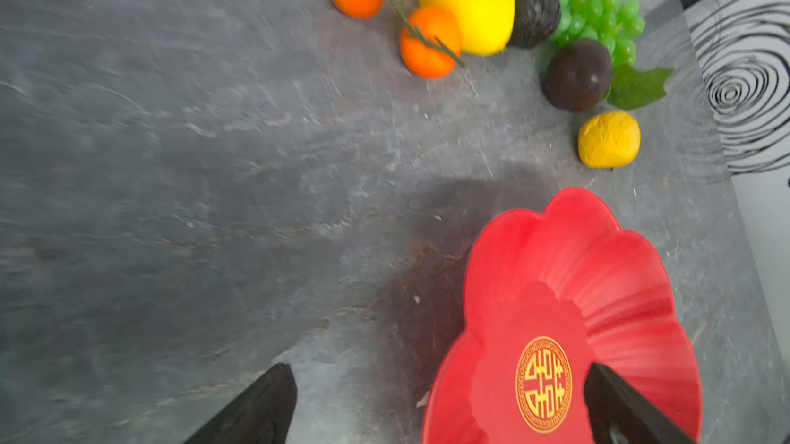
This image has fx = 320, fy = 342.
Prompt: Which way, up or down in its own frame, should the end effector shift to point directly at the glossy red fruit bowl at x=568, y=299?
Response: down

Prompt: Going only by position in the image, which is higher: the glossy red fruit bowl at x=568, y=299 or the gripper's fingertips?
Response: The glossy red fruit bowl at x=568, y=299.

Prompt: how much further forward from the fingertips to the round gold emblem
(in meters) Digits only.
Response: 0.098

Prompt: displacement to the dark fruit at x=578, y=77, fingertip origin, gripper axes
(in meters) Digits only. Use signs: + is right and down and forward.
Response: 0.127, -0.050, 0.237

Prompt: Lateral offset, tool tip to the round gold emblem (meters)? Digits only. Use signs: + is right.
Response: 0.079

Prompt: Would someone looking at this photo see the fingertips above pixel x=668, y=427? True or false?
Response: True.

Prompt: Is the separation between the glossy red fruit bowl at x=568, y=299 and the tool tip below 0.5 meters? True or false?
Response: True.

